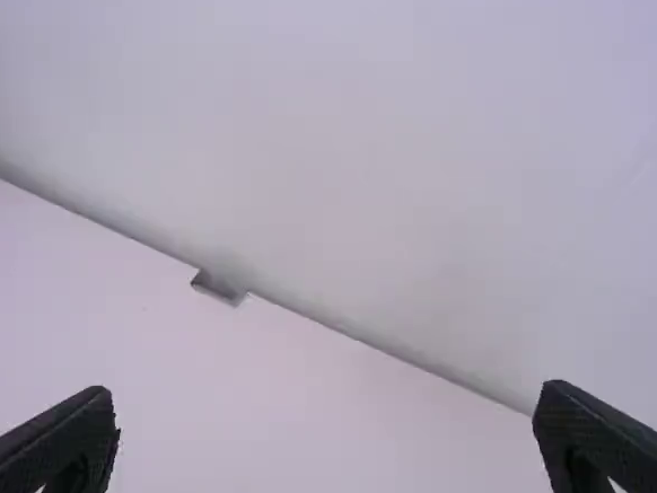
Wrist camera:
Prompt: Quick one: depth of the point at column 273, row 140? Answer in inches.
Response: About 17.8 in

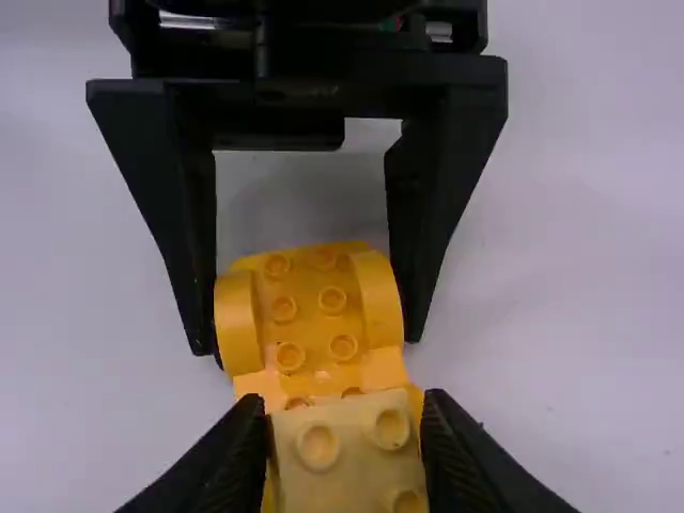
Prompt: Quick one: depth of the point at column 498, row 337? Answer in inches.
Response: About 6.1 in

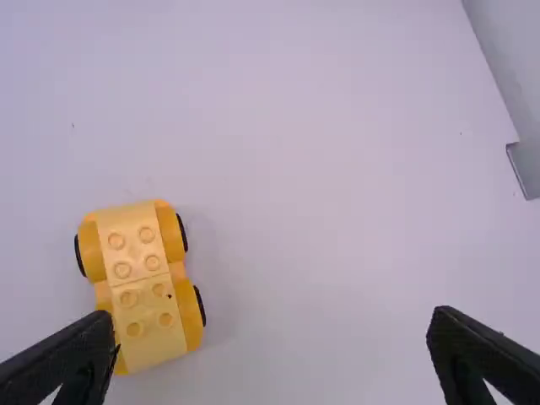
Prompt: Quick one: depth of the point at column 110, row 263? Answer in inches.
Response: About 6.9 in

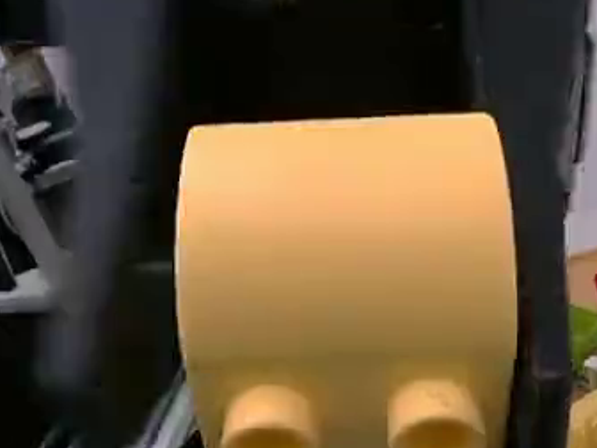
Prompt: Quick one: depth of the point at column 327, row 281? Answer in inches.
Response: About 2.5 in

